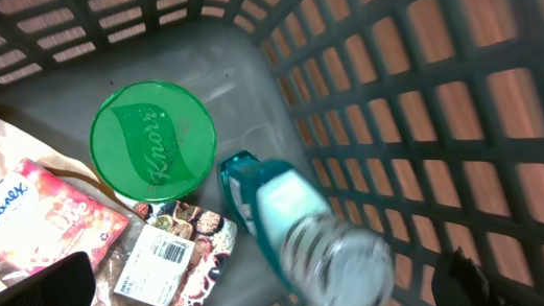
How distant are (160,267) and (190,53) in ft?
0.52

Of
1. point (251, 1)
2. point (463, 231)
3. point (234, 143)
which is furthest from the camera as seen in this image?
point (234, 143)

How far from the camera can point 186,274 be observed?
0.795 ft

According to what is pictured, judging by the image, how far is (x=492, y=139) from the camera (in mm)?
130

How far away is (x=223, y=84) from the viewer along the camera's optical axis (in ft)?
0.88

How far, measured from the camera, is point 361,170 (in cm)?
21.8

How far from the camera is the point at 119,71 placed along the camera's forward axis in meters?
0.24

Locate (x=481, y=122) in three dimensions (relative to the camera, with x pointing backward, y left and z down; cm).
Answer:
(-13.1, -8.1, -1.2)

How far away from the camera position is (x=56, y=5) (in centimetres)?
16.4

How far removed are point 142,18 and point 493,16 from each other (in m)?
0.19

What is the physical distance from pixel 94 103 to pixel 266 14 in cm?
13.9

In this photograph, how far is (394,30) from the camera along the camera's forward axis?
146 millimetres

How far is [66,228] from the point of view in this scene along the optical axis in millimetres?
195

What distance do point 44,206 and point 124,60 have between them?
0.376 ft

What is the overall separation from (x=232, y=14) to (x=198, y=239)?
6.47 inches

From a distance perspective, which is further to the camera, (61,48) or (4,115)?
(4,115)

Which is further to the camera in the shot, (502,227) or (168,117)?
(168,117)

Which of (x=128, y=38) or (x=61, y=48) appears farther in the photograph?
(x=128, y=38)

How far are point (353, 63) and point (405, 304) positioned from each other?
5.75 inches

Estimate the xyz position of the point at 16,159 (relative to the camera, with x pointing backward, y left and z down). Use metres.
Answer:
(-0.211, 0.164, 0.004)

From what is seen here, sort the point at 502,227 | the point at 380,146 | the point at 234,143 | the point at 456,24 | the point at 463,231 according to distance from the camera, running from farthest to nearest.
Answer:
the point at 234,143 > the point at 380,146 > the point at 463,231 > the point at 502,227 > the point at 456,24

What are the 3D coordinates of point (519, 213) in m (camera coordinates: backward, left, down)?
(-0.134, -0.097, 0.024)

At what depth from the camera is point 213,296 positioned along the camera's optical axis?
10.55 inches
